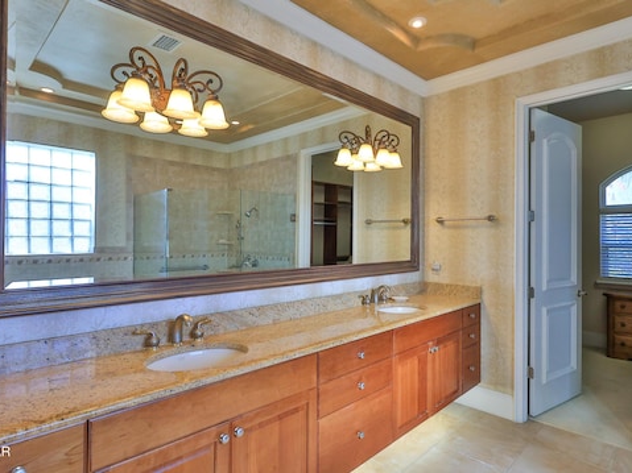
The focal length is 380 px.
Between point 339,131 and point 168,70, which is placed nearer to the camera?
point 168,70

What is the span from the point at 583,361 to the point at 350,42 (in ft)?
13.4

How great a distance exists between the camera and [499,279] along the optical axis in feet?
9.34

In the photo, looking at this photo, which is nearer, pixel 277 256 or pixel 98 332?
pixel 98 332

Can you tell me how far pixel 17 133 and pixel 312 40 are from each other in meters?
1.63

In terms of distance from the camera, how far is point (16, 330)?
4.57 feet

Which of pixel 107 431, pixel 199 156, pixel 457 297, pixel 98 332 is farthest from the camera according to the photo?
pixel 457 297

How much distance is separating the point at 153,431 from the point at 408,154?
2.64 meters

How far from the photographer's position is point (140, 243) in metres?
1.74

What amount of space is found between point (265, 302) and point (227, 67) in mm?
1245

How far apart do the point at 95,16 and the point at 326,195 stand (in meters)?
1.51

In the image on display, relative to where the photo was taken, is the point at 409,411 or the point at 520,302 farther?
the point at 520,302

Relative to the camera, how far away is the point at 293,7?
220 centimetres

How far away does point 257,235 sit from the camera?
2163mm

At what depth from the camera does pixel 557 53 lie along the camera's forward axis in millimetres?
2565

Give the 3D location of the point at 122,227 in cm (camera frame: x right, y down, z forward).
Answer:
(-81, -4, 167)

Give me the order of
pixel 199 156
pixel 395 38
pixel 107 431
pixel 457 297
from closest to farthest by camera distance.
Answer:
pixel 107 431 → pixel 199 156 → pixel 395 38 → pixel 457 297

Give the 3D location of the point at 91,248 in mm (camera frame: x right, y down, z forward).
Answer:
(-885, 48, 1593)

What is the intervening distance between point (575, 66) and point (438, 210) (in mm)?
1378

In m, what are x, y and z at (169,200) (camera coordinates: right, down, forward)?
(-0.67, -0.16, 1.83)

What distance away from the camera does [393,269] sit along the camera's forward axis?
298 cm

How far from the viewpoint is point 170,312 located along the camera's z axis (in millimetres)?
1776

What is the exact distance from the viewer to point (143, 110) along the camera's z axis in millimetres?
1739
